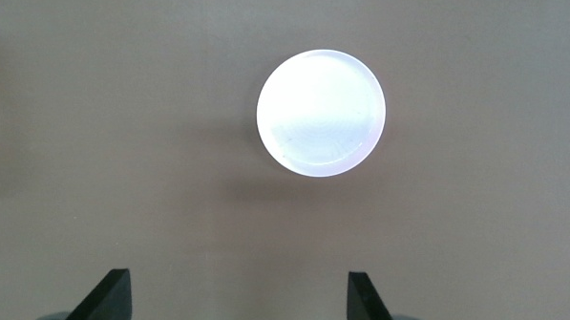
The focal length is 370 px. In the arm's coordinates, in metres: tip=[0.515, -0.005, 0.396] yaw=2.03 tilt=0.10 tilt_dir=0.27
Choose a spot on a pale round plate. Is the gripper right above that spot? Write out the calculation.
Pale round plate: at (320, 111)
Going straight down, the gripper lands at: (261, 132)
Gap right in the image: about 0.087 m
Gap up in the image: about 0.027 m
Image right, in the arm's axes = (cos(yaw), sin(yaw)) = (cos(2.03), sin(2.03)) = (-0.443, 0.896)
Image up, in the arm's axes = (-sin(yaw), cos(yaw)) = (-0.896, -0.443)
Move = gap right * image right + gap up * image up = 0.087 * (-0.443, 0.896) + 0.027 * (-0.896, -0.443) = (-0.063, 0.066) m
Goal = tip + move = (0.515, -0.005) + (-0.063, 0.066) = (0.452, 0.061) m
Length of the move = sqrt((-0.063)^2 + 0.066^2) = 0.091 m
Lined up (within 0.02 m)? 0.091 >= 0.02, so no
